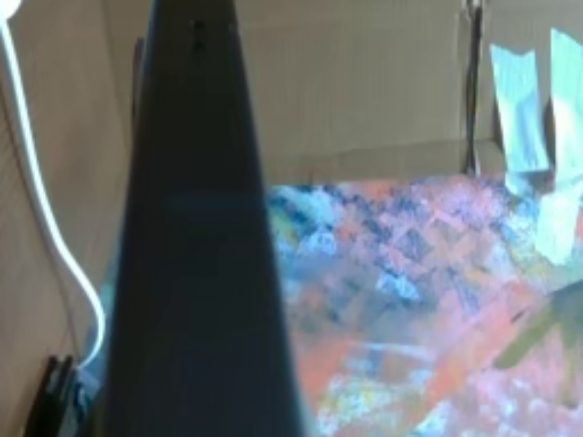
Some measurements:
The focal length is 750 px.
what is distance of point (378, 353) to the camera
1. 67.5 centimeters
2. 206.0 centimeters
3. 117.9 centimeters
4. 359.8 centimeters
3
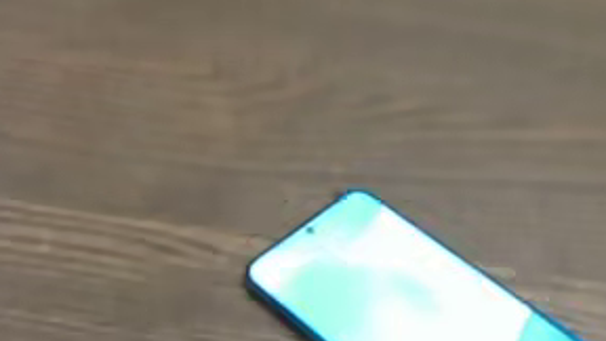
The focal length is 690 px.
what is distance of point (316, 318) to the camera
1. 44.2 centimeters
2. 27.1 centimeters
2
